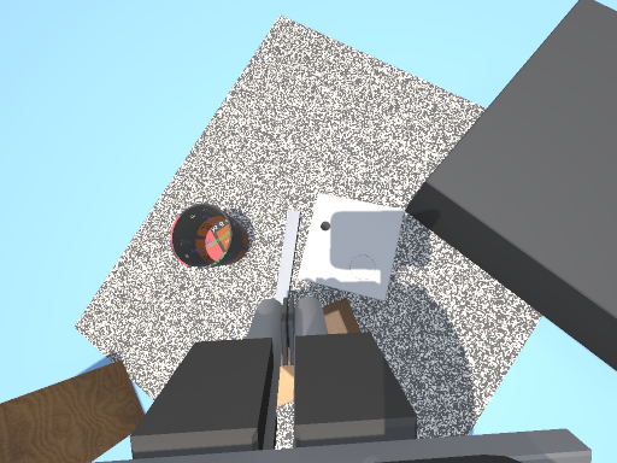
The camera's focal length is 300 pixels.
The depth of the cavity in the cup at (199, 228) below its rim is 0.05 meters.
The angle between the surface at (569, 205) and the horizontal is 0 degrees.
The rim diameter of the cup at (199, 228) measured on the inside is 0.05 meters.
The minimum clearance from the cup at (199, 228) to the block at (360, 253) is 0.06 meters.
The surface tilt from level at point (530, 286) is 90 degrees.
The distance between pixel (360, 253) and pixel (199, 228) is 0.15 meters.
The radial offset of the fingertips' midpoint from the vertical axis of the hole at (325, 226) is 0.06 meters.
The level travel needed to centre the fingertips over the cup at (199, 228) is 0.11 meters.
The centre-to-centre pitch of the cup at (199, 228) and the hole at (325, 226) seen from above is 0.10 meters.
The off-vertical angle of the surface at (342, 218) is 90 degrees.
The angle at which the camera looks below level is 77 degrees.
